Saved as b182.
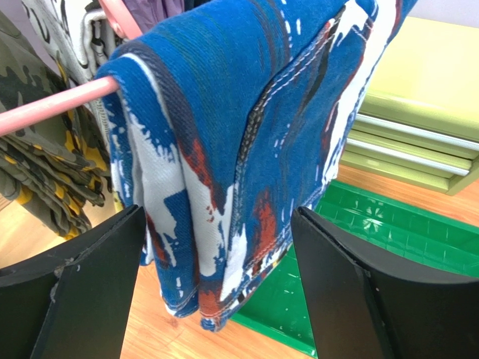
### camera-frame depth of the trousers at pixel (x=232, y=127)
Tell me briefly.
About 11.5 centimetres from the camera.

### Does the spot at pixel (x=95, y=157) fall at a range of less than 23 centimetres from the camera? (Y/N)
N

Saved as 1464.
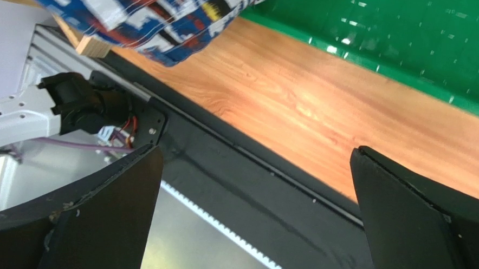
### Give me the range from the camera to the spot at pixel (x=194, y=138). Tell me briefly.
Somewhere near 58.3 centimetres.

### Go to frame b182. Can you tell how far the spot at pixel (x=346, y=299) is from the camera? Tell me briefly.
Looks like 8.7 centimetres.

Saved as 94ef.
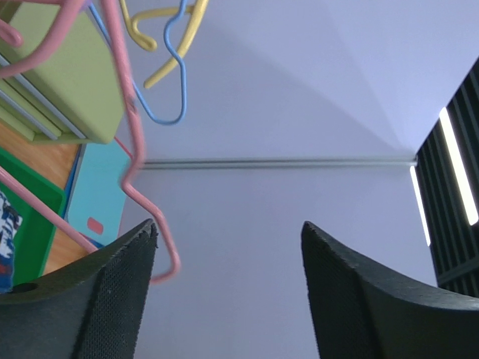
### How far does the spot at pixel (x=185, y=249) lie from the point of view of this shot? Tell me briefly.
Somewhere near 102.1 centimetres.

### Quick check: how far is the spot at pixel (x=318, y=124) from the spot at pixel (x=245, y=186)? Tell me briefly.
It comes to 31.6 centimetres.

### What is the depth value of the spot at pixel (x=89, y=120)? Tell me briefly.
It's roughly 56.8 centimetres from the lens.

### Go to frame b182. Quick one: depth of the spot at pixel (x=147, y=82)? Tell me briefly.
Approximately 8.7 centimetres.

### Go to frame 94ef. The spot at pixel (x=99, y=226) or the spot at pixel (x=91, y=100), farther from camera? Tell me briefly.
Looks like the spot at pixel (x=99, y=226).

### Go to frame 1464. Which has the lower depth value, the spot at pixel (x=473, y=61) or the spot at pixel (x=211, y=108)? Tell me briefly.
The nearer one is the spot at pixel (x=473, y=61).

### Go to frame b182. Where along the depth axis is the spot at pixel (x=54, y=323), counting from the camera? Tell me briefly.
It's roughly 7.0 centimetres from the lens.

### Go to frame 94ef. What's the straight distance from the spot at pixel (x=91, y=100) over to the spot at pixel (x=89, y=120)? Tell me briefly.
Roughly 3.6 centimetres.

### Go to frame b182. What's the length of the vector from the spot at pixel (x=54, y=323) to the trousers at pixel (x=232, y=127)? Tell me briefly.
Close to 7.9 centimetres.

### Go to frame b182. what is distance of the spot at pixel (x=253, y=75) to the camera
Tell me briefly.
11.6 centimetres from the camera.

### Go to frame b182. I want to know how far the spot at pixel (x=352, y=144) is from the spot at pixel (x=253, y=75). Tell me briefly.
It comes to 44.9 centimetres.

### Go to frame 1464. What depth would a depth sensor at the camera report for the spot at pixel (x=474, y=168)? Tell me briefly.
Around 39.5 centimetres.

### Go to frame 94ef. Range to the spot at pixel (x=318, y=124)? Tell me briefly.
Approximately 94.5 centimetres.

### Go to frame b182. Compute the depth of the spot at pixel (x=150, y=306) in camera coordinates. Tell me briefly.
About 48.6 centimetres.

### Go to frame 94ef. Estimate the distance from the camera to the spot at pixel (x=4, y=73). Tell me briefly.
It's roughly 19.8 centimetres from the lens.

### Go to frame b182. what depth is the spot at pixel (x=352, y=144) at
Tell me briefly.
It's roughly 52.9 centimetres from the lens.

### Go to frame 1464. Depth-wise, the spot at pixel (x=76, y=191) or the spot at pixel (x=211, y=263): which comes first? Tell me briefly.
The spot at pixel (x=76, y=191) is the nearer one.

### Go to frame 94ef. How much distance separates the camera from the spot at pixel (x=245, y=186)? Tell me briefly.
It's about 110.3 centimetres away.

